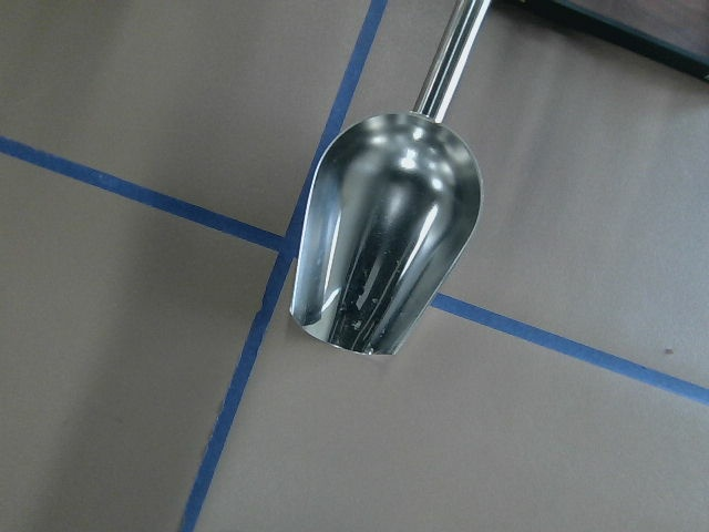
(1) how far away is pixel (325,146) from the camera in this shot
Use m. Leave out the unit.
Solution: 0.325
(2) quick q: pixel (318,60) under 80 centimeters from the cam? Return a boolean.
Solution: True
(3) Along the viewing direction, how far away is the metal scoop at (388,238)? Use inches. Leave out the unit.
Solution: 11.7
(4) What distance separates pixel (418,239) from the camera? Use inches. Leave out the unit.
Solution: 11.6
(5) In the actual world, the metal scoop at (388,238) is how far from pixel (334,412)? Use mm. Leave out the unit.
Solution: 116
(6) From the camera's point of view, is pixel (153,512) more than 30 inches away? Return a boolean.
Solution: False
